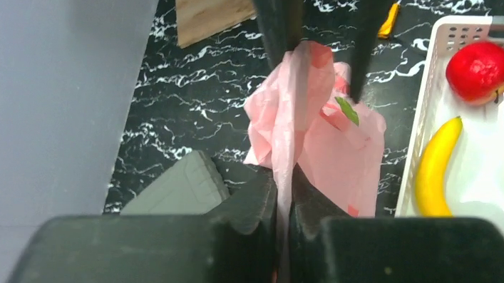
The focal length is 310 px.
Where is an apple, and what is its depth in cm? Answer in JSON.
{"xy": [482, 70], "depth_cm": 37.3}
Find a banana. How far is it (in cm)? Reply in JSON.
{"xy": [431, 204], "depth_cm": 39.0}
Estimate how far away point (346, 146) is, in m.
0.199
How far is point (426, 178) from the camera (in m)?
0.396
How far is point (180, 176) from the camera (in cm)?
53.1
